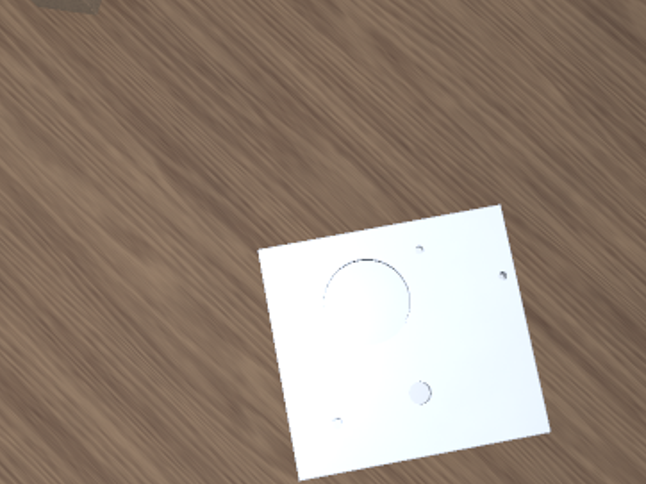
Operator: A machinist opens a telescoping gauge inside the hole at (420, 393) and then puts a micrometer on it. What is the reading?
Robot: 0.014 m
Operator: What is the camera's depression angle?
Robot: 78°
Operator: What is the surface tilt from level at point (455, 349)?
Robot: 0°
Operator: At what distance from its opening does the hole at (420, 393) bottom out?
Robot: 0.008 m
